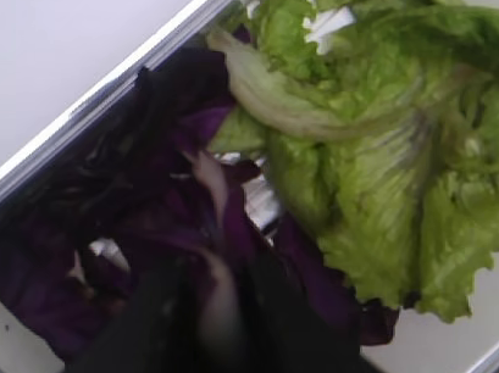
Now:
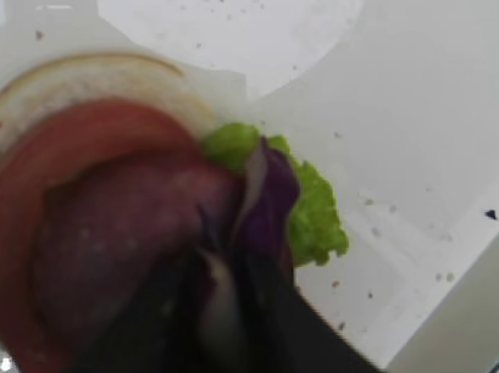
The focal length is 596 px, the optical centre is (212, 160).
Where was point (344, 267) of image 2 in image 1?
out of view
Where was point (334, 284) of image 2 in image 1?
out of view
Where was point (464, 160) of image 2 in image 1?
out of view
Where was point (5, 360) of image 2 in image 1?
out of view
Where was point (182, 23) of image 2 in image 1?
out of view
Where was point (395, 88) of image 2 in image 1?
out of view
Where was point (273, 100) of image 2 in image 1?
out of view
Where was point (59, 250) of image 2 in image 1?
out of view
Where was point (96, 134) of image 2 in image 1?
out of view
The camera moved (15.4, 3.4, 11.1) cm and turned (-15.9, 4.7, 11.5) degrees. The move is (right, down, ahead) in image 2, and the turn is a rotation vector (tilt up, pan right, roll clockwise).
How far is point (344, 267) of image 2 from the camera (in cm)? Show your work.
Same point in image 1: out of view, so can't triangulate
Depth ≈ 18.7 cm
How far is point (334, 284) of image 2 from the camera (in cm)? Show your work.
Same point in image 1: out of view, so can't triangulate
Depth ≈ 18.8 cm
